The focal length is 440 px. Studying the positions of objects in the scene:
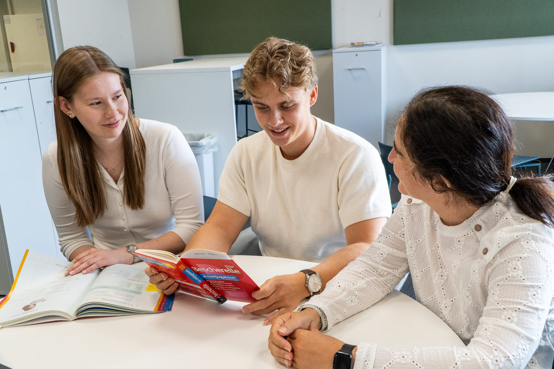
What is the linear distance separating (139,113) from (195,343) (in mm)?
2554

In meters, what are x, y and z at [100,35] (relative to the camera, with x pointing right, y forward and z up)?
(-1.90, 4.73, 1.61)

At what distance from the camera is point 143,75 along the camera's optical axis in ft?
10.5

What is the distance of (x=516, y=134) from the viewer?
3.11 ft

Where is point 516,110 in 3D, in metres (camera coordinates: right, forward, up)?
(1.59, 2.92, 0.49)

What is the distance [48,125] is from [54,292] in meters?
2.04

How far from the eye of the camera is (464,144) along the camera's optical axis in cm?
88

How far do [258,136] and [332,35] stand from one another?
3393 mm

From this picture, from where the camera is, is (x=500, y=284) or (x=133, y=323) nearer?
(x=500, y=284)

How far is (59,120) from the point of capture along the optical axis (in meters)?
1.64

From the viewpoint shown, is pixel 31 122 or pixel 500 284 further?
pixel 31 122

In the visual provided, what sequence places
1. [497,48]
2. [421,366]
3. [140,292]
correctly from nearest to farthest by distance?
[421,366]
[140,292]
[497,48]

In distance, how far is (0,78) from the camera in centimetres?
254

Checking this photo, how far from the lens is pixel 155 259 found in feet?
3.61

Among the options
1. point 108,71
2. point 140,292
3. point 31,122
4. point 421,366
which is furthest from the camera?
point 31,122

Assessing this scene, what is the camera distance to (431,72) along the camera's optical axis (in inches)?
177

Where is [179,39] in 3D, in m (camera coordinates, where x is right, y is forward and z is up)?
(-1.15, 5.19, 1.71)

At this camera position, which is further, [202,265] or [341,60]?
[341,60]

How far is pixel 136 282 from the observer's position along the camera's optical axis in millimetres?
1299

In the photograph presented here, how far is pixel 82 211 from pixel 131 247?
0.29 m

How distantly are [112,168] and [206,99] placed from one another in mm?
1401

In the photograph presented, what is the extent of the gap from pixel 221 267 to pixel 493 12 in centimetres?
423

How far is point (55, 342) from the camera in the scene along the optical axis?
41.2 inches
